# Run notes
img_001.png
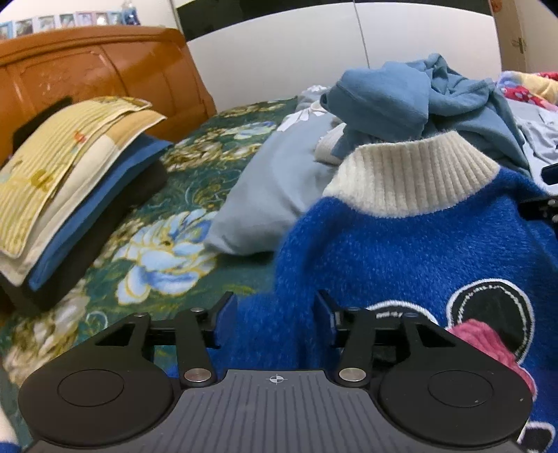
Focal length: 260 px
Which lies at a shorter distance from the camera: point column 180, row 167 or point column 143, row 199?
point column 143, row 199
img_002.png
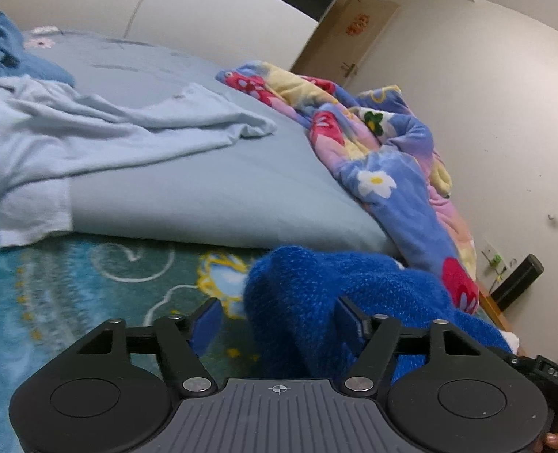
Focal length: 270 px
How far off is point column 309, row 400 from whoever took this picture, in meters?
0.054
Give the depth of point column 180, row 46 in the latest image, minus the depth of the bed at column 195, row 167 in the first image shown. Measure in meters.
0.608
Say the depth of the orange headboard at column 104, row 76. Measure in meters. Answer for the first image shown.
0.560
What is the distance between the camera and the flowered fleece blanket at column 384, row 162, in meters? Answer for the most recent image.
0.482
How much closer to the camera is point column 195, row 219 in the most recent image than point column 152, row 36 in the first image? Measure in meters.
0.555
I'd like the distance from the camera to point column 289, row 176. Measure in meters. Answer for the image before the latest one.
0.270
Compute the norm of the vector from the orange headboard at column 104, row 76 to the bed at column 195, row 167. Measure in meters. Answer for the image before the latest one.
0.475
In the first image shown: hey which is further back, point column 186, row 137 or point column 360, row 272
point column 186, row 137
